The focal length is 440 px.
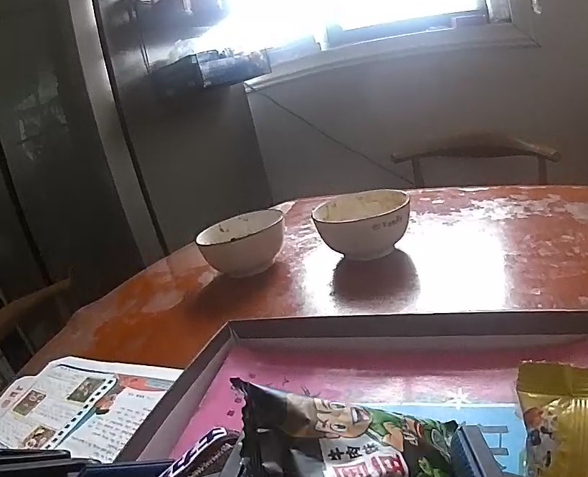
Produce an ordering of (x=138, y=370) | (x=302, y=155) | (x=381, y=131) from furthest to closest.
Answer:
1. (x=302, y=155)
2. (x=381, y=131)
3. (x=138, y=370)

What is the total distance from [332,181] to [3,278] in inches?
48.90

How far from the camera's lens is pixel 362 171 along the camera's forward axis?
1.380 m

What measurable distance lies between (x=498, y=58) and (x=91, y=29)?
105.2 cm

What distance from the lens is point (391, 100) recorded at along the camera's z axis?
4.170ft

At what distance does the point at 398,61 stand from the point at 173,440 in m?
1.223

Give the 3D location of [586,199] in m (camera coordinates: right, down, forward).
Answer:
(0.411, -0.074, 0.531)

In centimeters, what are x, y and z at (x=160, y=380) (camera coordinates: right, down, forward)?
(-12.4, 12.3, 37.2)

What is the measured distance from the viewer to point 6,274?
1.349 meters

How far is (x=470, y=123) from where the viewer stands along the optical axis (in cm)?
119.0

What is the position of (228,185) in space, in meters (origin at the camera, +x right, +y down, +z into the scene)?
(-0.195, -0.161, 1.292)

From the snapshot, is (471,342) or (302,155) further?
(302,155)

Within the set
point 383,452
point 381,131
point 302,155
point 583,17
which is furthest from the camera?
point 302,155

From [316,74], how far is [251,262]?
3.230ft

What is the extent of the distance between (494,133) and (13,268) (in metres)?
1.585

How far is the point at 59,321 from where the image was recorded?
40.86 inches

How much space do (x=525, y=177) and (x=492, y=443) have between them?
110.1 cm

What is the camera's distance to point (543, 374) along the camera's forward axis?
0.400 feet

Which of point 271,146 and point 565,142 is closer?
point 565,142

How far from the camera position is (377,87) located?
127.3 cm

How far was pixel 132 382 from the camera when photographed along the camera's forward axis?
0.382 metres

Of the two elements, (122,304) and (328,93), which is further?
(328,93)

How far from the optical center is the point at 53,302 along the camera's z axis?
1019 mm
